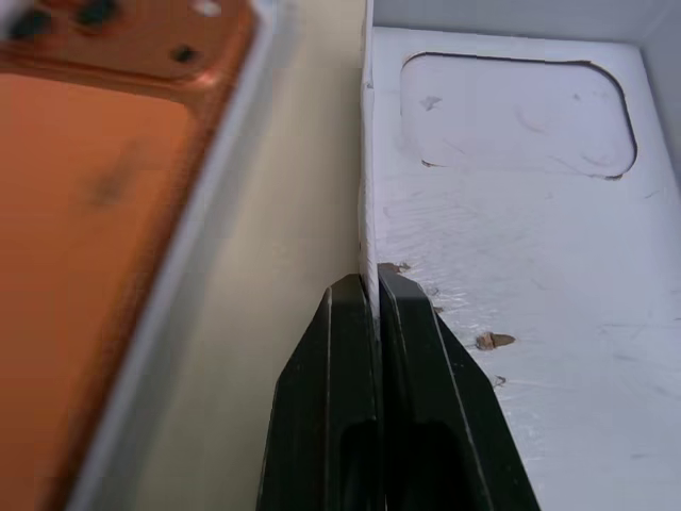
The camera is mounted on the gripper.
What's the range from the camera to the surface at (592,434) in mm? about 111mm
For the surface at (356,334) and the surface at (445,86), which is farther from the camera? the surface at (445,86)
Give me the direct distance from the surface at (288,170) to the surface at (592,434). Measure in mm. about 116mm
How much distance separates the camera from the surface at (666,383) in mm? about 118mm
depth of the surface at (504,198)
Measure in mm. about 133mm
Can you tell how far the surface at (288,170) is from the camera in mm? about 138mm
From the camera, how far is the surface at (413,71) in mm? about 149mm
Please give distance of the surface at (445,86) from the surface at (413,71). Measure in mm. about 12mm
